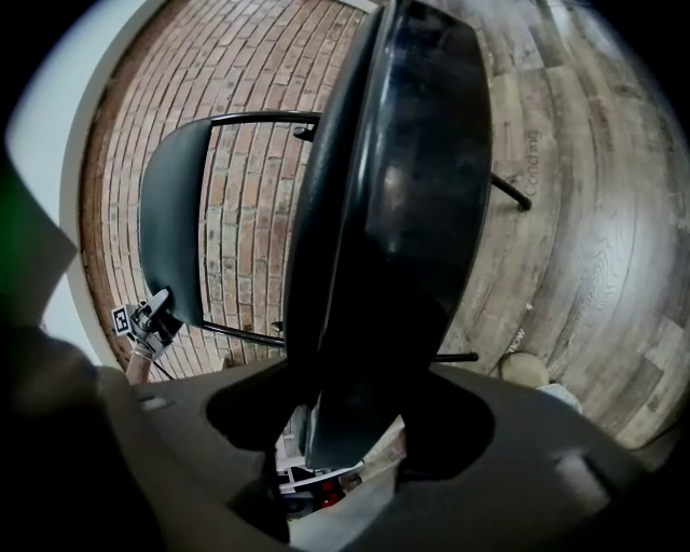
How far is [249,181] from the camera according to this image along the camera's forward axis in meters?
0.459

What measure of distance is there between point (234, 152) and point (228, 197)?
0.511ft

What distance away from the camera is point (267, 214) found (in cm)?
52.3

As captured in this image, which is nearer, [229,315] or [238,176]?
[238,176]

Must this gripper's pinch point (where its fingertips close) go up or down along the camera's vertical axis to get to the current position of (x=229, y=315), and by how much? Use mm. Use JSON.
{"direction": "down", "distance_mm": 107}

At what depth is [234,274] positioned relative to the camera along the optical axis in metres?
0.541

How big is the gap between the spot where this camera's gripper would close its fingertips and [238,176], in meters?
0.621

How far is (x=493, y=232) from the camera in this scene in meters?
0.357

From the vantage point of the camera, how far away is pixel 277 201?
521 millimetres

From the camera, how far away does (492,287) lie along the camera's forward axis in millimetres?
358

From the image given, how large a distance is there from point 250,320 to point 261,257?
0.923 feet

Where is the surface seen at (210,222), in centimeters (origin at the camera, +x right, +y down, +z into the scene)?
(-46.8, -18.3, 44.9)

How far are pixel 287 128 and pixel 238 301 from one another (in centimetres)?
66.6

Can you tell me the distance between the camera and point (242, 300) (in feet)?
1.915

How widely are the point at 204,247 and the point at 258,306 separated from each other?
1.006ft

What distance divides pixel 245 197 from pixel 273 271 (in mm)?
284

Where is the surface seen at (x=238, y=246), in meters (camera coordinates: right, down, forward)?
(-0.389, -0.107, 0.517)

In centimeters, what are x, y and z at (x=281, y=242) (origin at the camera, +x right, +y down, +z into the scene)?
(-24.5, -12.7, 57.8)

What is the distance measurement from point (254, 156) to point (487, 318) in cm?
86.4

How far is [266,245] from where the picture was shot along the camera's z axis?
0.559 m

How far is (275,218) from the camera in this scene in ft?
1.767
